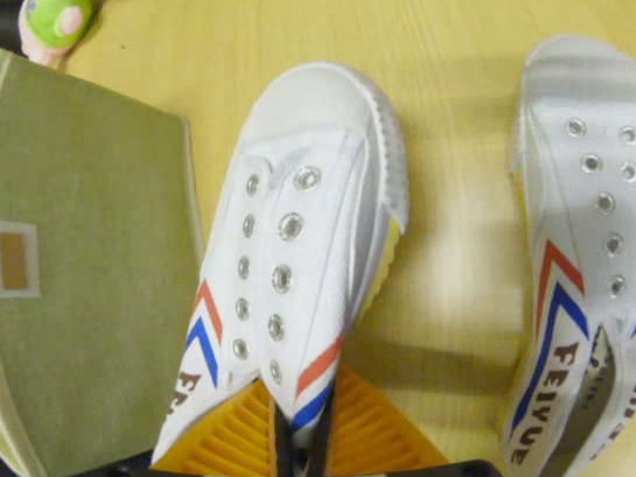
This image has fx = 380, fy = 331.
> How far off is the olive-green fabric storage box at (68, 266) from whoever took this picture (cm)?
Approximately 17.1 cm.
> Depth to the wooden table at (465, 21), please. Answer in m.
Approximately 0.202 m.
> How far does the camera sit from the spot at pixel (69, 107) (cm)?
Approximately 18.5 cm.
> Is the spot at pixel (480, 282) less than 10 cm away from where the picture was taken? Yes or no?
No.
